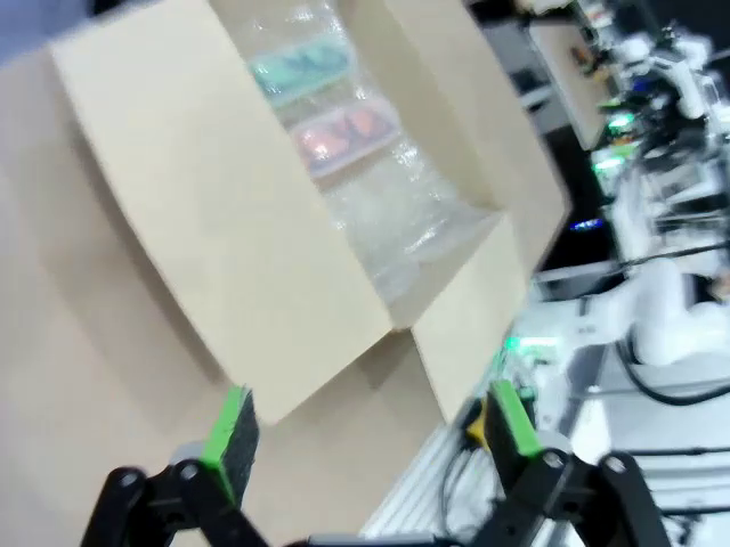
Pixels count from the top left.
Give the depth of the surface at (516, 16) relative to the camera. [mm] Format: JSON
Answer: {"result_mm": 1909}
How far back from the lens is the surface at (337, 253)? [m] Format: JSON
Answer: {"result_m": 0.313}
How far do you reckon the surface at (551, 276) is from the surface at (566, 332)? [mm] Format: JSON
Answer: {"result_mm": 1417}
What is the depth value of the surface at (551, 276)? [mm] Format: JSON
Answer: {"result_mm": 2147}
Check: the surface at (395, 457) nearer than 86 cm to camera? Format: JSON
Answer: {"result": true}
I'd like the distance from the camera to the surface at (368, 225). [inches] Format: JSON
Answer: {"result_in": 18.2}
